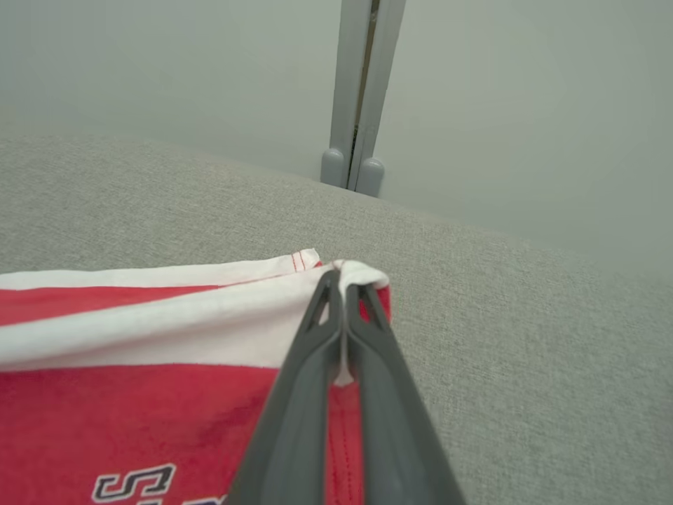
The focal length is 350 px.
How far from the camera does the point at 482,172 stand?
20.64 inches

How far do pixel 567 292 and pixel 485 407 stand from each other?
4.78 inches

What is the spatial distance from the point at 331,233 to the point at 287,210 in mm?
42

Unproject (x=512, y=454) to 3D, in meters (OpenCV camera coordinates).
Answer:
(0.081, 0.094, 0.161)

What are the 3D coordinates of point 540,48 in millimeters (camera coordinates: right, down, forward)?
(240, -240, 401)

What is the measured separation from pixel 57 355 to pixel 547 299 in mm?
275

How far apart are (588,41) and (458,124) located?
6.51 inches

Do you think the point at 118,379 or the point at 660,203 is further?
the point at 660,203

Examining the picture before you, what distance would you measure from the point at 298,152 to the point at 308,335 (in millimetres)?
561

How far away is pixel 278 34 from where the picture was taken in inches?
18.80

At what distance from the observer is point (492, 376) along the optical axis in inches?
7.38

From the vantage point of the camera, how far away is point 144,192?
0.847ft

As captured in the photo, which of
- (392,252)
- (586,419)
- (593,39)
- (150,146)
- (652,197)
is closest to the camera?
(586,419)

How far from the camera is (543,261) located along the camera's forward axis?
10.49 inches

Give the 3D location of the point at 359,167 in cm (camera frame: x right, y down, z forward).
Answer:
(3.8, -14.4, 58.9)

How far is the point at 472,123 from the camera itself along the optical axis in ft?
1.584

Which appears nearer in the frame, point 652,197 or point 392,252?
point 392,252

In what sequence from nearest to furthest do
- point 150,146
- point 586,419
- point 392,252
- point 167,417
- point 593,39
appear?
point 167,417 → point 586,419 → point 392,252 → point 150,146 → point 593,39

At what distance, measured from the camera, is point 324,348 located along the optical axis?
76 mm

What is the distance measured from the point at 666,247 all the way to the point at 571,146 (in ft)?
0.746

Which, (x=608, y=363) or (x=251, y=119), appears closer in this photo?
(x=608, y=363)

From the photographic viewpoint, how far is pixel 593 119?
0.433 m

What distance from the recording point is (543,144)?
1.548 ft
